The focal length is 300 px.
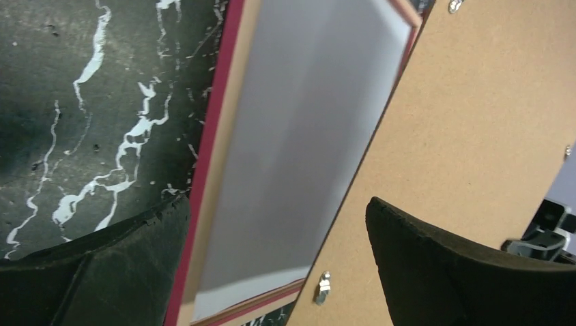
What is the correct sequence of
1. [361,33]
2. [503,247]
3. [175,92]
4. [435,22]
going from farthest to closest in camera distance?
1. [361,33]
2. [503,247]
3. [175,92]
4. [435,22]

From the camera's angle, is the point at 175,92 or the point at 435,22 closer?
the point at 435,22

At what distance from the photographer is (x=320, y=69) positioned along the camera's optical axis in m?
0.34

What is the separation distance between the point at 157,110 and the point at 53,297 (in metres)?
0.18

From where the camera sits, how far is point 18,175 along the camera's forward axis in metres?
0.17

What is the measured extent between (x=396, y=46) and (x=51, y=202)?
0.47m

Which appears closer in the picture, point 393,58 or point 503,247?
point 503,247

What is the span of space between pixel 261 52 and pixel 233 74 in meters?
0.04

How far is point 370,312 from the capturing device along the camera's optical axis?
222 millimetres

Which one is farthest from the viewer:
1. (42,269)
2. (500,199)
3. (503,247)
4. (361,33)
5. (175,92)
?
(361,33)

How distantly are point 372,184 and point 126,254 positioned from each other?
135 millimetres

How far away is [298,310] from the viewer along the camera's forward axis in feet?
0.60

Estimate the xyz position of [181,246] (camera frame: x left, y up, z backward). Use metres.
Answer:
(0.050, -0.039, -0.137)

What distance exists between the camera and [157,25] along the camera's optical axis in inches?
7.86

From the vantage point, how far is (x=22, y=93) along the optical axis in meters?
0.16

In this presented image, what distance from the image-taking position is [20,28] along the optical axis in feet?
0.49

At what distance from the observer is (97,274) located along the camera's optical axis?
74mm

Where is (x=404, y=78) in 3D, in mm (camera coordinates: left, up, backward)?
(-65, 47, -165)

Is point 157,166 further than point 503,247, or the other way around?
point 503,247

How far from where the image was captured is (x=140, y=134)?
8.29 inches

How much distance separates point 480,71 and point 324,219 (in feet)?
0.95

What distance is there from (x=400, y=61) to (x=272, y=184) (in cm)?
30.8

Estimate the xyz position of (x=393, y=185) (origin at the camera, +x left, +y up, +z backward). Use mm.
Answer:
(-67, -14, -188)
